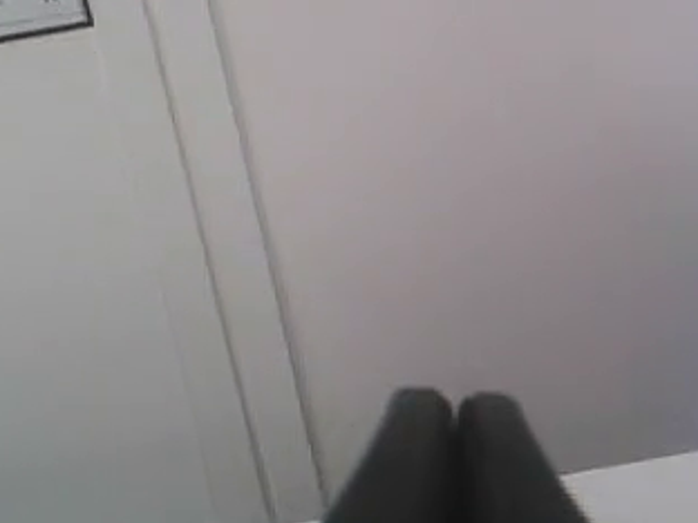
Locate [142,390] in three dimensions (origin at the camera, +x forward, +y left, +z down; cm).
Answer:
(122.9, 22.1, 13.7)

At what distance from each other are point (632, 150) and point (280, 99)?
362 mm

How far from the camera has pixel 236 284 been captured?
1.185 meters

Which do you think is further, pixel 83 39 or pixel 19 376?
pixel 19 376

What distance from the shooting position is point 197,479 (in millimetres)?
1251

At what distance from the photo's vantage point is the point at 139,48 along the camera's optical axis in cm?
112.4

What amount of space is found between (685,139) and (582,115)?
10.7cm

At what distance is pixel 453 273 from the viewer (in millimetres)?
1154

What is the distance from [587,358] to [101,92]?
574 mm

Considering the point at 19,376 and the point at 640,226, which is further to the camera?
the point at 19,376

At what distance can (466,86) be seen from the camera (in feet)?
3.602

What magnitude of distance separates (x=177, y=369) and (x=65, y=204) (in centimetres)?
21.1

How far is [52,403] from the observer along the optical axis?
1.246 meters

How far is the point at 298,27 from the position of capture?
110.3cm

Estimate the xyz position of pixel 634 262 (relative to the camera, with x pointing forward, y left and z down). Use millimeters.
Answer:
(1130, -296, 2)

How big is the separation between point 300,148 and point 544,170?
0.825 ft

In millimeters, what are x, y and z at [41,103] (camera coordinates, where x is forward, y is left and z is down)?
(1151, 311, -162)

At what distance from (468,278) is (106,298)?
384 mm

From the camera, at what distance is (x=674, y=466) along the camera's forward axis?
779mm

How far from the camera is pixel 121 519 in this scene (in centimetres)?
127.5

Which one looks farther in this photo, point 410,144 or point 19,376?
point 19,376
